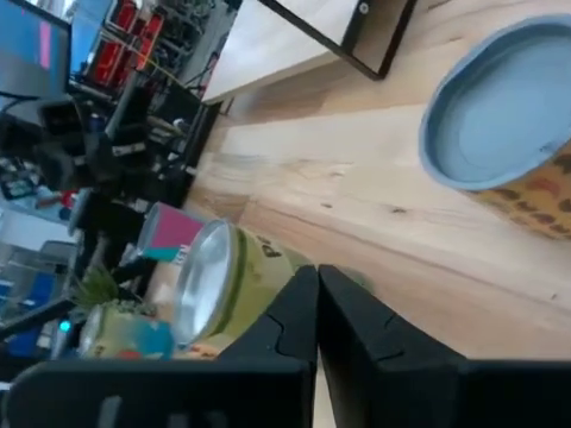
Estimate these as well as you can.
how far forward along the tool axis is the yellow-green can near [211, 285] relative to the finger tips
Measure in inches. about 2.7 in
Does the yellow-green can near [211, 285] appear on the left or right relative to the tool tip? left
you're the gripper. is the yellow can near [526, 119] less than 5.7 in from your fingertips? yes
In the gripper's frame of reference, is the yellow-green can near [211, 285] up or down from the jaws' axis, and how much? Measure in inches. 1.7 in down
